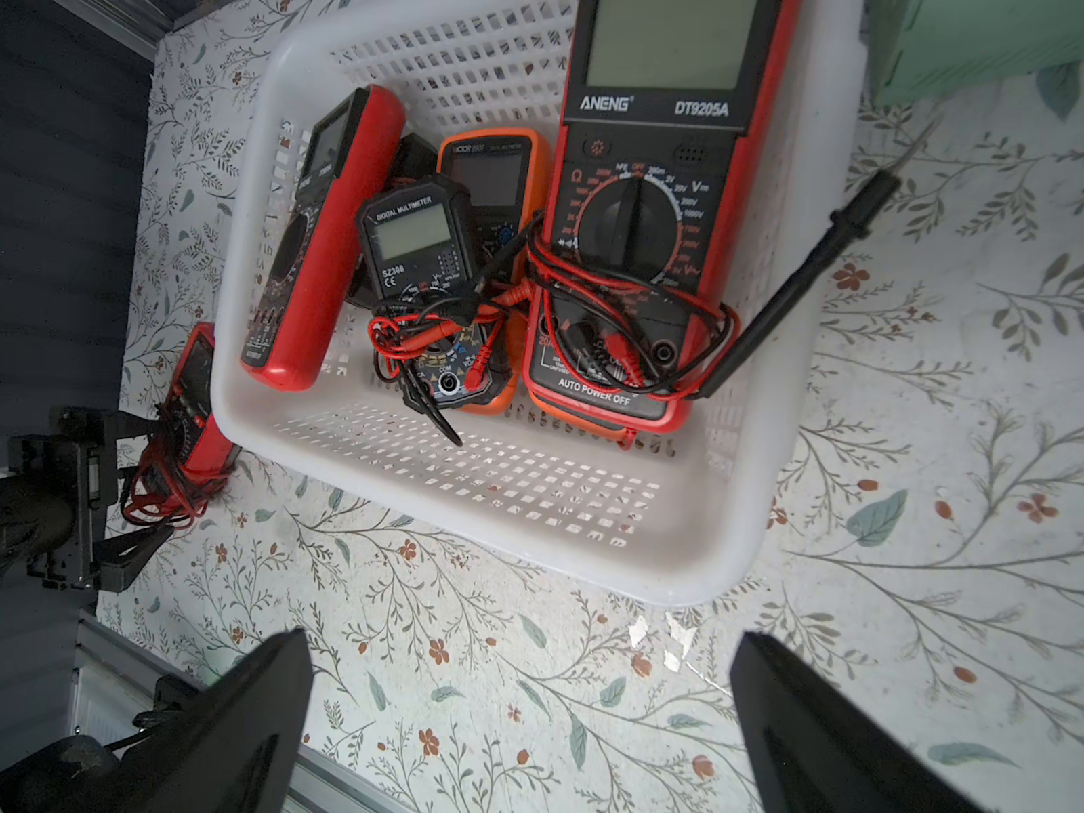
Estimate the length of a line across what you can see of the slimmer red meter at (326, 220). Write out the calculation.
Physical span ≈ 18.7 cm
Opposite edges: (268, 386), (374, 88)
Span in pixels = sqrt((374 - 268)^2 + (386 - 88)^2) = 316 px
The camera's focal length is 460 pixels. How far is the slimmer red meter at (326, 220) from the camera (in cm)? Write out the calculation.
Distance from the camera = focal length * physical span / span in pixels = 460 * 18.7 / 316 = 27.2 cm
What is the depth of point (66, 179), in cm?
57.0
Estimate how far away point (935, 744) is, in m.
0.222
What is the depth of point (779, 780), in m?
0.082
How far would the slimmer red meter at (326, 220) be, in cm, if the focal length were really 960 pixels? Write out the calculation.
Distance from the camera = focal length * physical span / span in pixels = 960 * 18.7 / 316 = 56.8 cm
